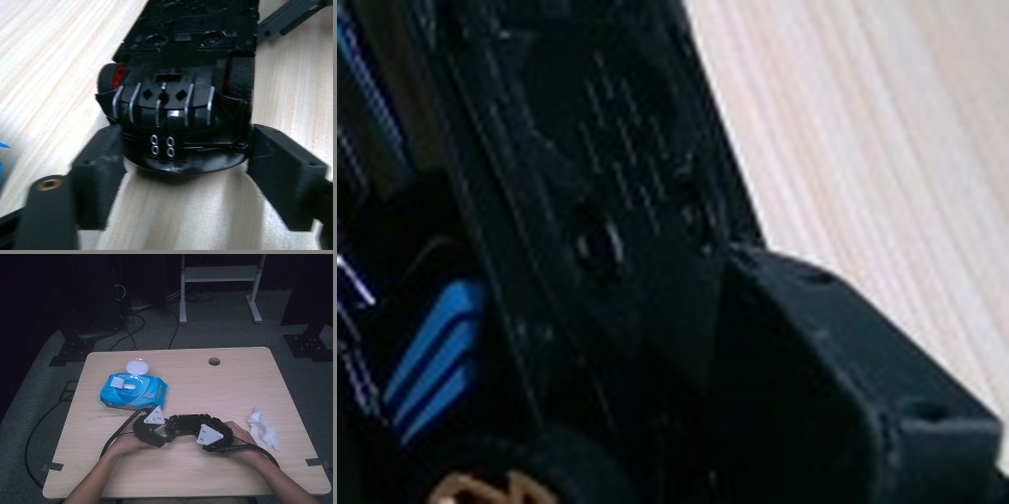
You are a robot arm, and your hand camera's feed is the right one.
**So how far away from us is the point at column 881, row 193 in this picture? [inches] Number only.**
9.3

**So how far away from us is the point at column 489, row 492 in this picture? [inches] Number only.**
3.2

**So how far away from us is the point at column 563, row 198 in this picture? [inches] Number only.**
3.6

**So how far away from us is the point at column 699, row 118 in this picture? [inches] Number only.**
4.5

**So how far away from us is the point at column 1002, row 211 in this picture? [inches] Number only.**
11.1

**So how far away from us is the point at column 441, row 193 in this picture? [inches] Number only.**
3.4

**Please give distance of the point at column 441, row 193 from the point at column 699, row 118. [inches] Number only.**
1.5

